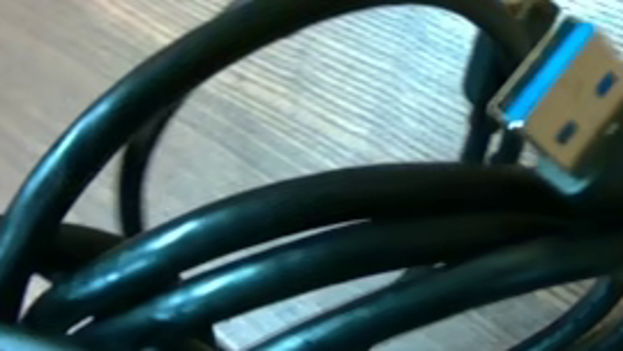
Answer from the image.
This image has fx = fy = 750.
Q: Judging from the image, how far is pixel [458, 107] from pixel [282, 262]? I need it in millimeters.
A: Around 153 mm.
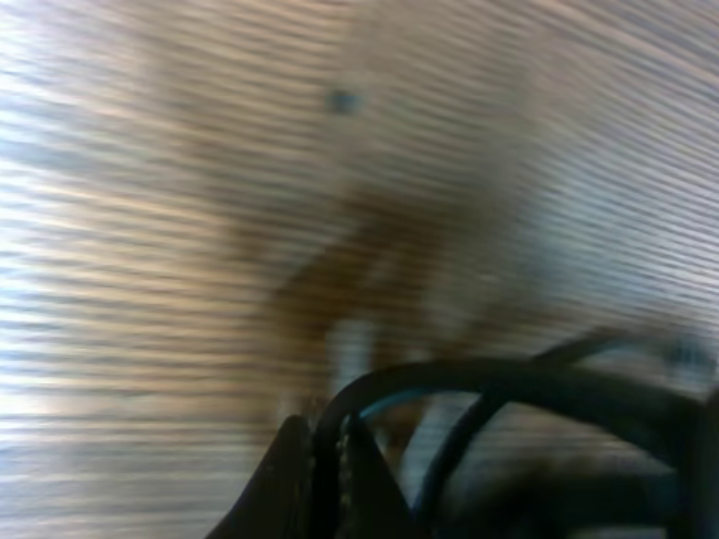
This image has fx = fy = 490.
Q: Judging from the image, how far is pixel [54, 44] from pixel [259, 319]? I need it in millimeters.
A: Around 56 mm.
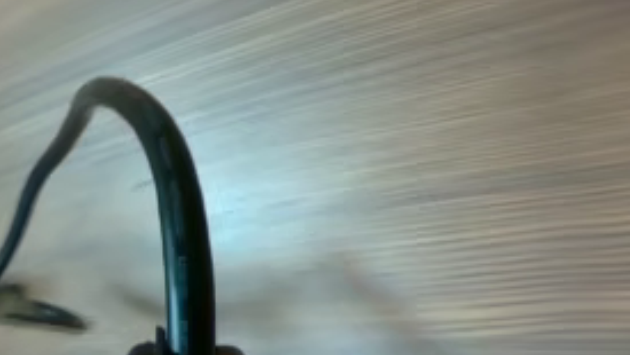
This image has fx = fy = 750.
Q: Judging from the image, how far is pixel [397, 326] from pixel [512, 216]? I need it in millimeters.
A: Around 62 mm.
